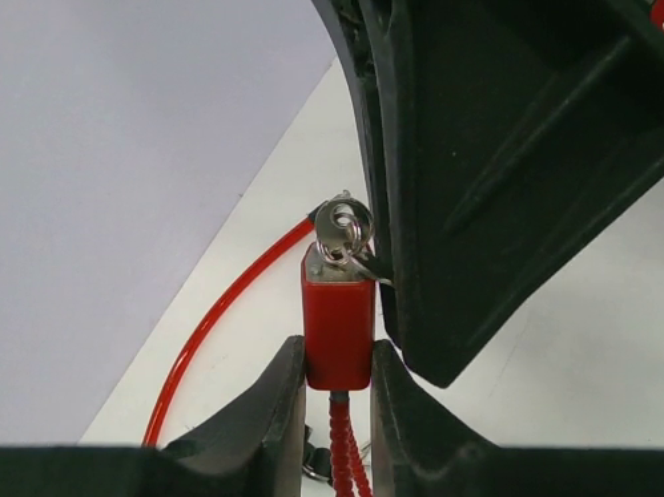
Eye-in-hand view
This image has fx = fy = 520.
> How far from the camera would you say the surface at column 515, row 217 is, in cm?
10.9 centimeters.
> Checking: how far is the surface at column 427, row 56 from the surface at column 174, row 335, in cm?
55.7 centimeters.
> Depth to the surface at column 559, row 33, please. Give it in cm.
10.0 centimeters.
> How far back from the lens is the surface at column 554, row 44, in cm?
10.1 centimeters.
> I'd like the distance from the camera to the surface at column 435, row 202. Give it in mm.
108 millimeters.
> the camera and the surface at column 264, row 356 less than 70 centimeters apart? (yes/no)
Yes.
